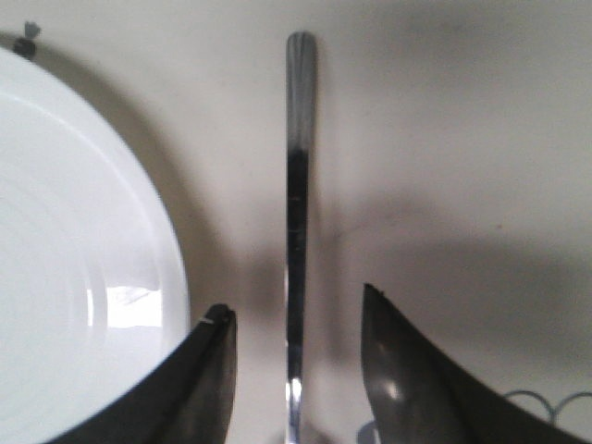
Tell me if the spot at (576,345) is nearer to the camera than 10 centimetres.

no

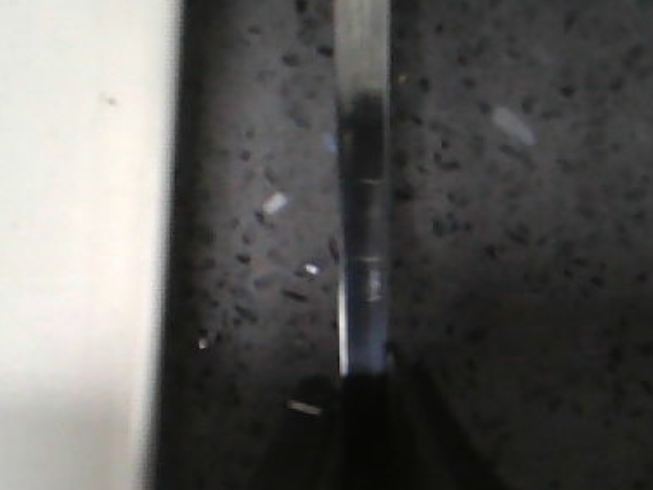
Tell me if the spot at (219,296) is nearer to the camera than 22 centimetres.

yes

